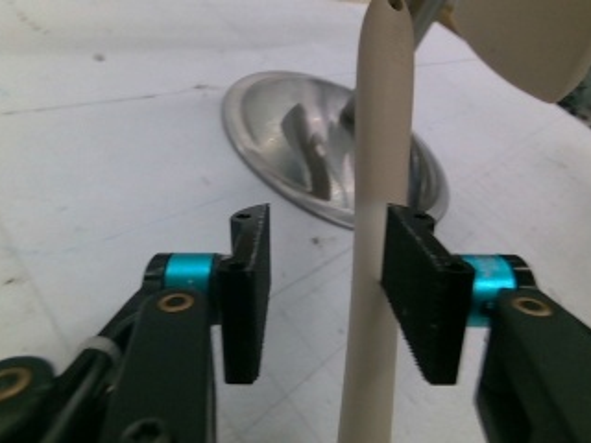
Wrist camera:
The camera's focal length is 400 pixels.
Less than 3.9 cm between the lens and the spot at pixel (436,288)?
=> No.
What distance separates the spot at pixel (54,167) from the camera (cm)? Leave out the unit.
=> 15.7
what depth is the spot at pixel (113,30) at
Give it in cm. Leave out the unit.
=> 23.9
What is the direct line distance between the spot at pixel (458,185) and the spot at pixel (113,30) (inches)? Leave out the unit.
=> 9.5
